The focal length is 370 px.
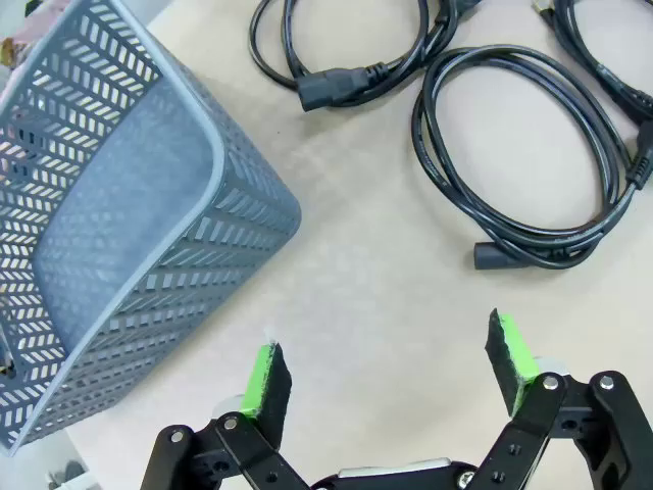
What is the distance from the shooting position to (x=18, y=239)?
0.997 feet

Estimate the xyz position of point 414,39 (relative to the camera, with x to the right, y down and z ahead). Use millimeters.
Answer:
(65, -158, 241)

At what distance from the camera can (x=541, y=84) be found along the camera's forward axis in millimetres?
214

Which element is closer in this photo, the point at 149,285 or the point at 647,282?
the point at 149,285

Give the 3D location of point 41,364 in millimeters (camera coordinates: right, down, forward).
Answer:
(-276, 110, 269)

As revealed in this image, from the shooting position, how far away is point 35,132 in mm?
236

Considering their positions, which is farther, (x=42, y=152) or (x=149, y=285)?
(x=42, y=152)

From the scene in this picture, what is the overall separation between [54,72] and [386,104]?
26.1cm

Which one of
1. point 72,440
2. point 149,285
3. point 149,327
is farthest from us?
point 72,440

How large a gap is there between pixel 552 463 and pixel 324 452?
0.168 metres

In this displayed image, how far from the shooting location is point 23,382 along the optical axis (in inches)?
9.36

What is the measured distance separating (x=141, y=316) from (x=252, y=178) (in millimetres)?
89

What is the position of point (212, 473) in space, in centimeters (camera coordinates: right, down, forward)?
(-3.2, 6.3, 8.8)

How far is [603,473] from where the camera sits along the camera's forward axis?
0.065 metres

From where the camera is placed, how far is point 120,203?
295 millimetres

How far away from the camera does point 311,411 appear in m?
0.244

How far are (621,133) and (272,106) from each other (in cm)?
26.6

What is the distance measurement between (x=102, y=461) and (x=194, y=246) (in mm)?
326

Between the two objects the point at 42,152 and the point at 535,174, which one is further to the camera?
the point at 42,152

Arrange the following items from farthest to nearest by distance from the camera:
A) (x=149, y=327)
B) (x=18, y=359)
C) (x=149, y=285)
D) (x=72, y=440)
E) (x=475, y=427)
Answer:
(x=72, y=440) → (x=18, y=359) → (x=475, y=427) → (x=149, y=327) → (x=149, y=285)

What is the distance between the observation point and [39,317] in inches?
11.87

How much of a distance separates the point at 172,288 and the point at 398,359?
14.7cm

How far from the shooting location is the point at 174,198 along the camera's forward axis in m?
0.279
